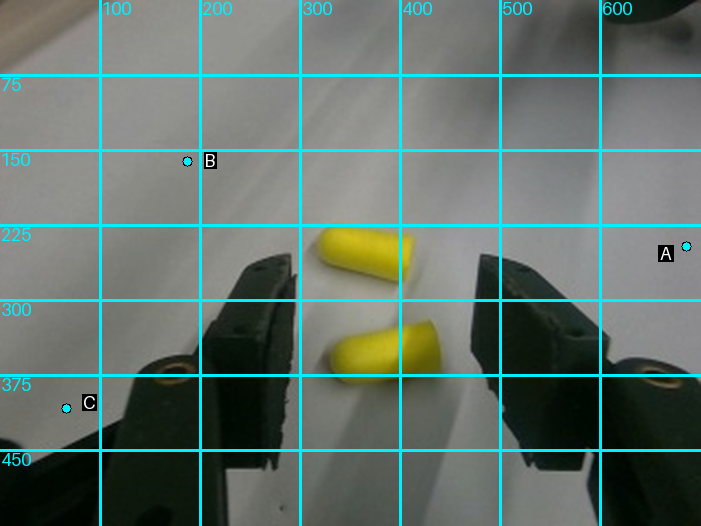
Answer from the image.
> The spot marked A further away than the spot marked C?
yep
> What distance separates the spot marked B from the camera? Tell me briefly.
Close to 0.142 m.
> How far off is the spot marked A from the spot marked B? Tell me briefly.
Estimated: 0.155 m.
